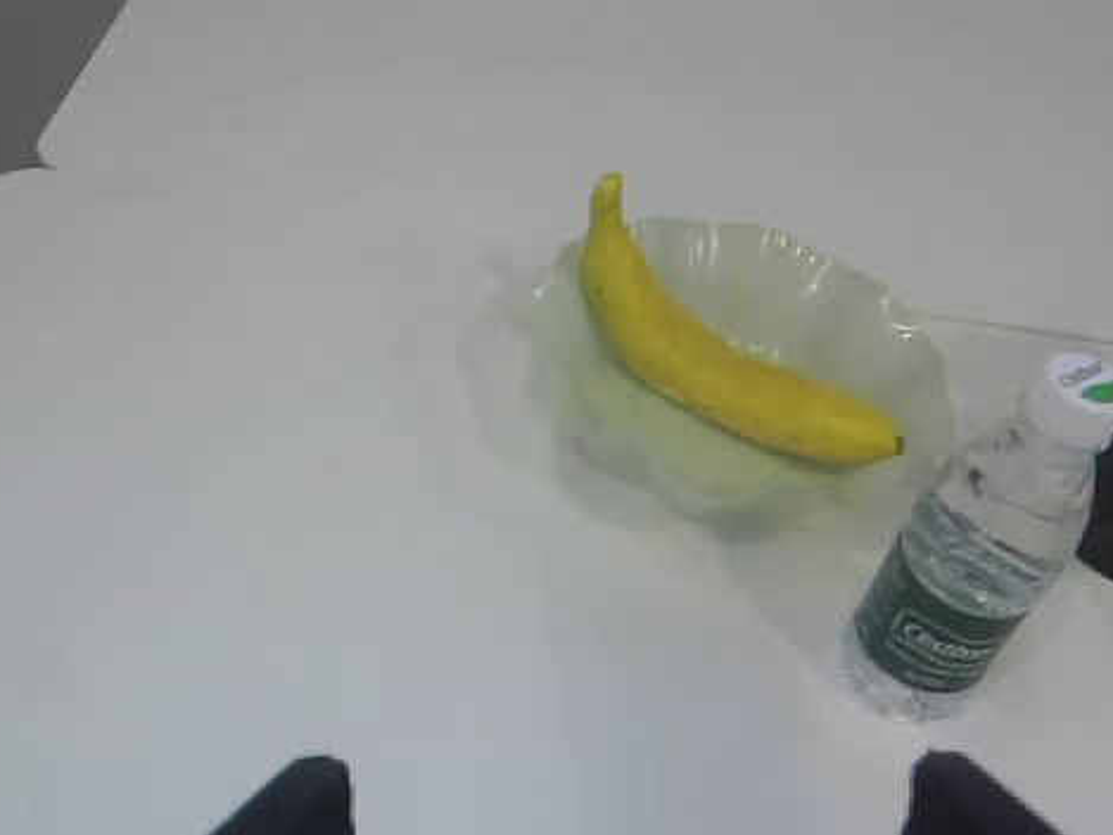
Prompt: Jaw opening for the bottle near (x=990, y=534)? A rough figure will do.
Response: 6 centimetres

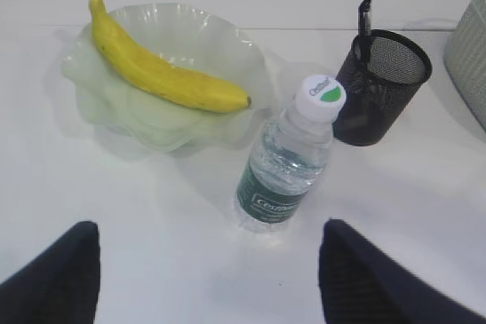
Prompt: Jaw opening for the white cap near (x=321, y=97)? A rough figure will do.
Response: 3 centimetres

